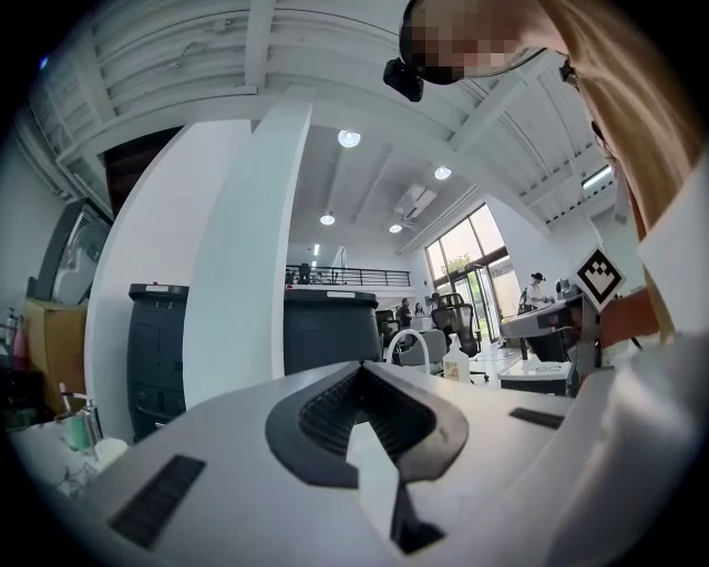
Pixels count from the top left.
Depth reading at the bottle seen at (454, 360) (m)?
0.58

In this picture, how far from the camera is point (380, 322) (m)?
2.12

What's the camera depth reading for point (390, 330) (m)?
2.16

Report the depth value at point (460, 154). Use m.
1.29

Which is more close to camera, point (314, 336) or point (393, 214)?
point (314, 336)

